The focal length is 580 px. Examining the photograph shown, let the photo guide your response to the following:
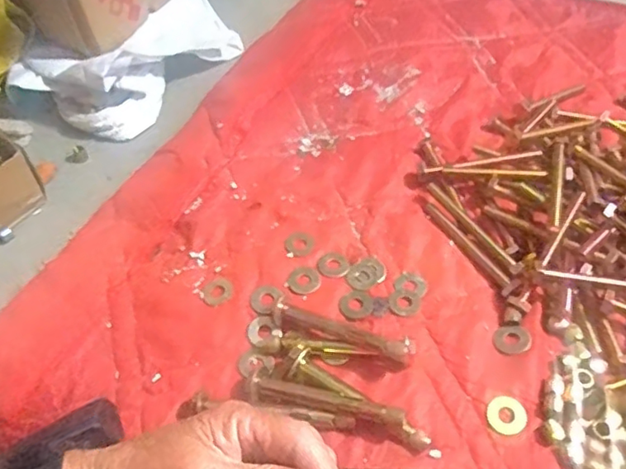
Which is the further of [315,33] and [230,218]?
[315,33]

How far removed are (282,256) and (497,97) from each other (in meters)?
0.30

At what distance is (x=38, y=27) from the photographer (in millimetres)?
550

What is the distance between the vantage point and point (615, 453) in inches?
13.79

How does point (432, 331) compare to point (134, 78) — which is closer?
point (432, 331)

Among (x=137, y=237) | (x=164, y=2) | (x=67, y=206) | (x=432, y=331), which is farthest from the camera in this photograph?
(x=164, y=2)

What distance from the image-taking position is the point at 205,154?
0.52m

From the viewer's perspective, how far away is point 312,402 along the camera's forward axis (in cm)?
36.9

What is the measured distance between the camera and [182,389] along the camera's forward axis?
39.2 centimetres

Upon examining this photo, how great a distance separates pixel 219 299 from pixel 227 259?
0.04 meters

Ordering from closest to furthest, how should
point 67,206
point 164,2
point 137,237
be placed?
1. point 137,237
2. point 67,206
3. point 164,2

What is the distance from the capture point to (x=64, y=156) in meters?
0.55

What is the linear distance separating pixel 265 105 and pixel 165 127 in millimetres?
105

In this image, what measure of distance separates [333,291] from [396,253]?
0.06m

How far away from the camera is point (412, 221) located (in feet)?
1.57

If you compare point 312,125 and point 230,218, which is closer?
point 230,218

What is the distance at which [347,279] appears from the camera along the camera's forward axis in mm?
443

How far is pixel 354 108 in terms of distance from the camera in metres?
0.57

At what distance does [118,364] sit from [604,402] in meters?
0.33

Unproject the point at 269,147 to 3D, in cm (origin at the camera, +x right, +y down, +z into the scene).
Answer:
(-4.0, -8.1, 53.3)

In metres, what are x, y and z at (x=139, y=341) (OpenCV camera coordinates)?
(-0.126, 0.077, 0.416)

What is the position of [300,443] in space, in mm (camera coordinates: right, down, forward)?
(-6, 99, 272)

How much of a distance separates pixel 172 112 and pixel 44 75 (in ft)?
0.41
